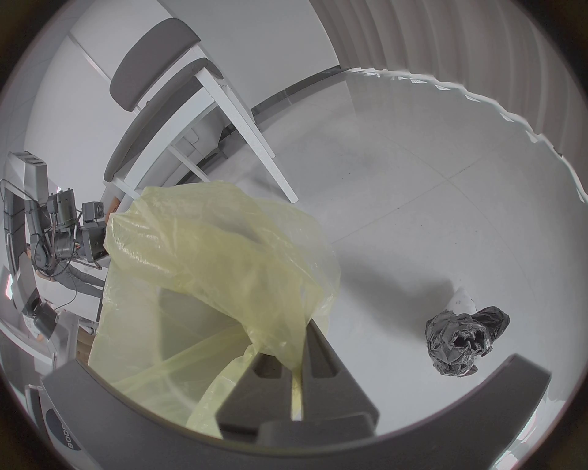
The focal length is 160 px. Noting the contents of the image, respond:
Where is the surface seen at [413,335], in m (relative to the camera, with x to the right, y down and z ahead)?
(0.212, 0.177, 0.210)

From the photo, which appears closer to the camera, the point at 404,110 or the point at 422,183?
the point at 422,183

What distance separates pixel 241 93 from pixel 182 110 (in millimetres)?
1591

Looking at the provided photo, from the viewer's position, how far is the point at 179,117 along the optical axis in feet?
0.77

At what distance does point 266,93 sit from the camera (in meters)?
1.30

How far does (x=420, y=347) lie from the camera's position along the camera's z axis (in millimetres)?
194

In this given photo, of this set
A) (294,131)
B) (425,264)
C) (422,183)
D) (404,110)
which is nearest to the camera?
(425,264)

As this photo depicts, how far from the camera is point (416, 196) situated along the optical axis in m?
0.32

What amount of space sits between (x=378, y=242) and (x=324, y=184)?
9.99 inches

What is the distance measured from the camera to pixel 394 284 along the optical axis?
0.887 ft

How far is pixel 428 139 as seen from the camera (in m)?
0.37

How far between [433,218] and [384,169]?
20.3 cm

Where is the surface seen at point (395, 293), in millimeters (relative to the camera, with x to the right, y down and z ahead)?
(194, 110, 261)

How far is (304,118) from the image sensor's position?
33.04 inches

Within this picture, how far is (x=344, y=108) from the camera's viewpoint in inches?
27.73

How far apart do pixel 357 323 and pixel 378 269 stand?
0.12 metres

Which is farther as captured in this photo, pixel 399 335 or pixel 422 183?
pixel 422 183

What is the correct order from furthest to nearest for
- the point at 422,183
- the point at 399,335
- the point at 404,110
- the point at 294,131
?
the point at 294,131 → the point at 404,110 → the point at 422,183 → the point at 399,335

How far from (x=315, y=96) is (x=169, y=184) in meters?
1.37

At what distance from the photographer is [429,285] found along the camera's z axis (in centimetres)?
23.5

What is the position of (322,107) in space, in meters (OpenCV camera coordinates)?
(0.182, -0.809, 0.829)

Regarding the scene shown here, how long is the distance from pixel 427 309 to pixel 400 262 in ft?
0.35

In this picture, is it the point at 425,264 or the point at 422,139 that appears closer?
the point at 425,264
